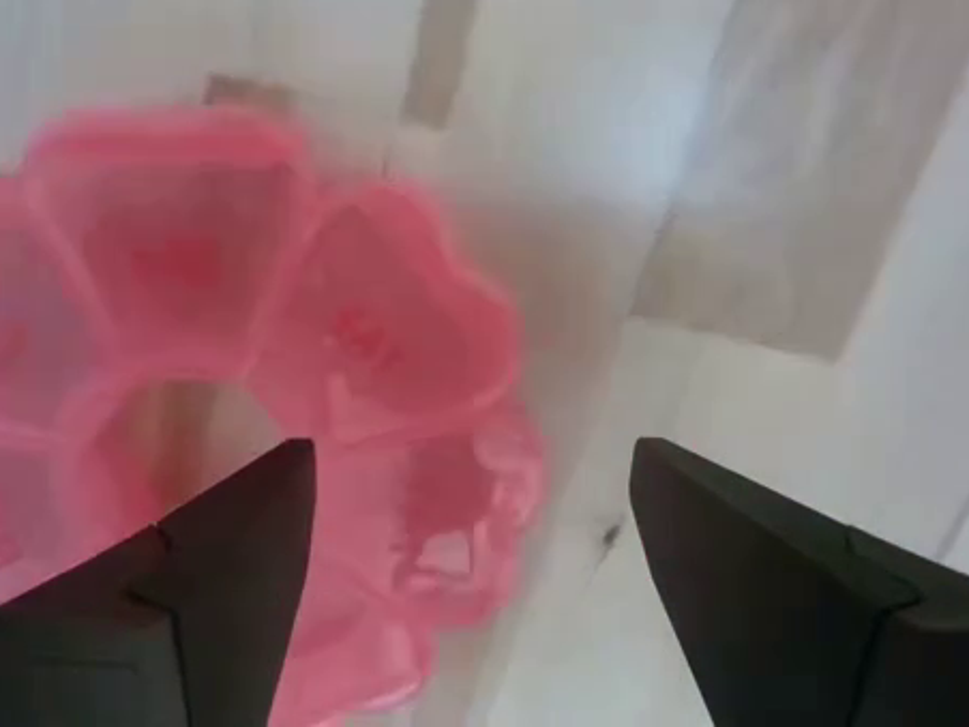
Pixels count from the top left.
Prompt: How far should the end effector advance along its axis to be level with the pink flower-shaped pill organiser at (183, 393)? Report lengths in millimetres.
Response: 31 millimetres

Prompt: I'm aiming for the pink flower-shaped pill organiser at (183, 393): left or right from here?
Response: left

